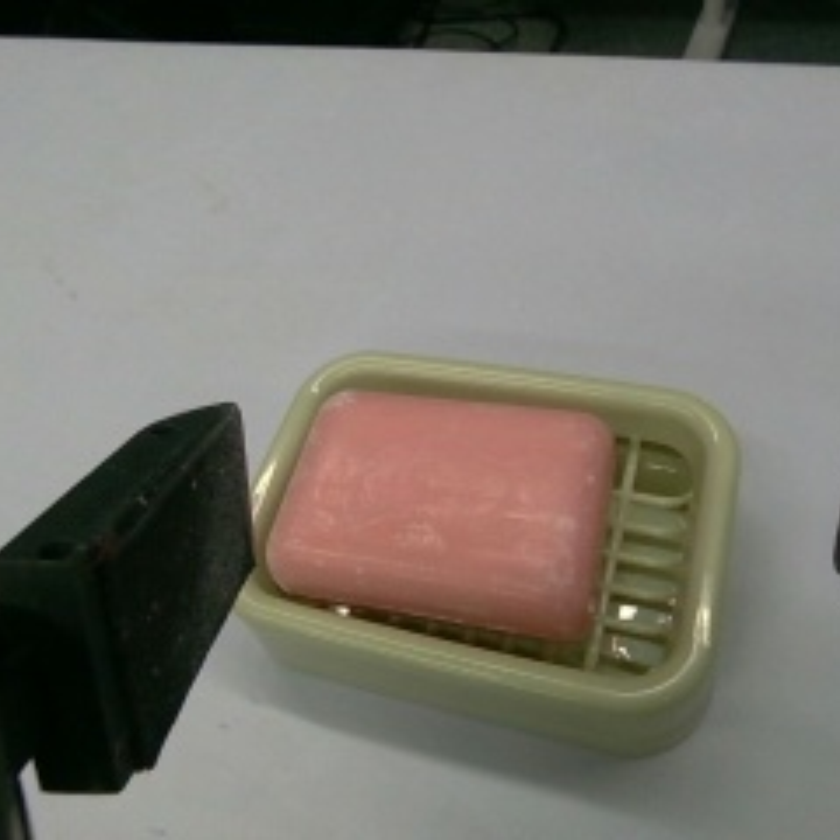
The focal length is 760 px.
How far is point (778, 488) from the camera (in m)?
0.21
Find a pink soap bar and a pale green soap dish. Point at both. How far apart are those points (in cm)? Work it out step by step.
Pink soap bar: at (439, 523), depth ≈ 17.1 cm
Pale green soap dish: at (610, 691), depth ≈ 15.8 cm
Difference across the image ≈ 4.9 cm
Depth difference = 17.1 − 15.8 = 1.3 cm
Distance = √(difference across the image² + depth difference²) = √(4.9² + 1.3²) = 5.1 cm
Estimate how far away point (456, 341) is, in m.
0.26
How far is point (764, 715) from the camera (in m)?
0.18
